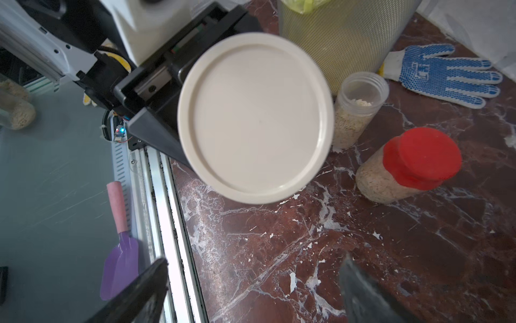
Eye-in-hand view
Tell me if the beige lid is wider than 20 centimetres.
=> nope
farther from camera: the blue glove or the beige lid?
=> blue glove
